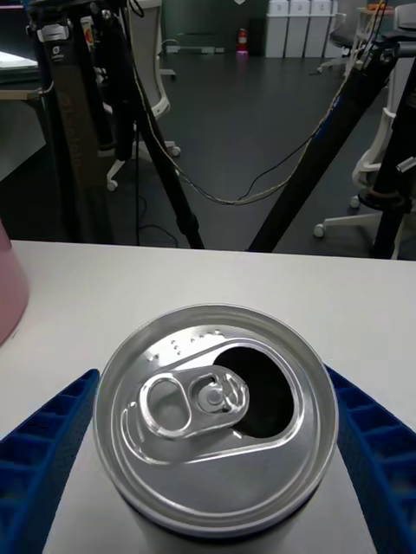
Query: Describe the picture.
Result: An opened silver can sits between two blue gripper fingers above a white table, with black stands, cables and office chairs behind it.
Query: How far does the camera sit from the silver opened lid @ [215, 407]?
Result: About 0.08 m.
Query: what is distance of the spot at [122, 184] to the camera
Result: Approximately 2.19 m.
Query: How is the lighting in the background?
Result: The background is fairly dim compared with the bright white tabletop.
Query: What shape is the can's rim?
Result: Round, like a circle
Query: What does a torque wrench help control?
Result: How tightly a bolt is turned
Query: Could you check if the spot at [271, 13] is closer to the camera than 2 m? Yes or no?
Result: No.
